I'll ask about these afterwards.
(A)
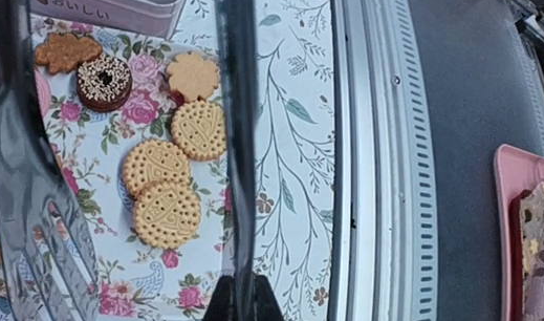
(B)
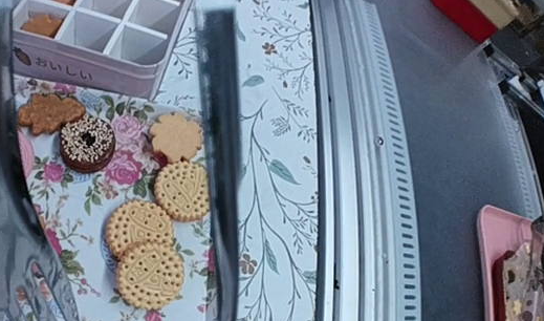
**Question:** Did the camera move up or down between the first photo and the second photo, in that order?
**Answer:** up

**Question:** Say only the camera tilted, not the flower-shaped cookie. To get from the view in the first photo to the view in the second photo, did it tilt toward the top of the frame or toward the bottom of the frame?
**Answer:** toward the top of the frame

